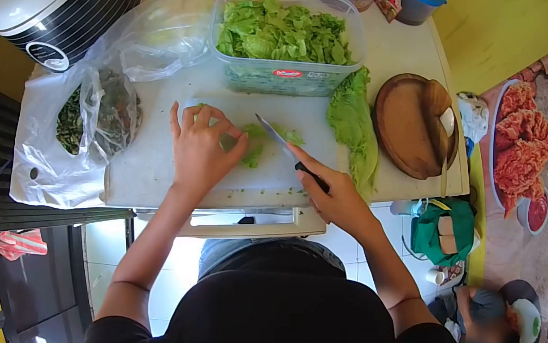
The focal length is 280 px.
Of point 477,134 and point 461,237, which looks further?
point 477,134

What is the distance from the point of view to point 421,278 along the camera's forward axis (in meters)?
1.355

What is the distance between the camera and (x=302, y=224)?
1.482 ft

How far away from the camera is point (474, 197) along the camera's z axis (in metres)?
1.310

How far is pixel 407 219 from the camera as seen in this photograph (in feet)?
4.610

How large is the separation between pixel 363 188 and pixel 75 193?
49.2 cm

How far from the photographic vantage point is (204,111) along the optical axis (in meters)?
0.372

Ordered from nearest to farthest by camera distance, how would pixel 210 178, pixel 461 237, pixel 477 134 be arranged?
pixel 210 178 < pixel 461 237 < pixel 477 134

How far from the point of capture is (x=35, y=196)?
368 mm

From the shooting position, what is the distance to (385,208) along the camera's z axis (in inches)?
56.18

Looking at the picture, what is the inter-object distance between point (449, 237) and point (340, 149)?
1150mm

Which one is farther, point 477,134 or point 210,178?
point 477,134

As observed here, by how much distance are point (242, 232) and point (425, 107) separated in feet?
1.316

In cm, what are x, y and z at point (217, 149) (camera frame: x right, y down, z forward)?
(-7.4, -2.8, 35.6)

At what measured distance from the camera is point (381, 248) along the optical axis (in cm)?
36.4

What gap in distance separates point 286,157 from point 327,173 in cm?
8.5

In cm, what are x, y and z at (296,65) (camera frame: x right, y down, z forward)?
(3.1, -13.7, 34.0)

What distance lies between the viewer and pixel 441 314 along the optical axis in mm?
1142

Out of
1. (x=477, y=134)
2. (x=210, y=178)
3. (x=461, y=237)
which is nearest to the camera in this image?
(x=210, y=178)

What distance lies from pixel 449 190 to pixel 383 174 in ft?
0.522

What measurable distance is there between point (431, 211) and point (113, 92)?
1.407 meters

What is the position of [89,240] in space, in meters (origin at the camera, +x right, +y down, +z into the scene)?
(-0.997, 0.392, 1.228)
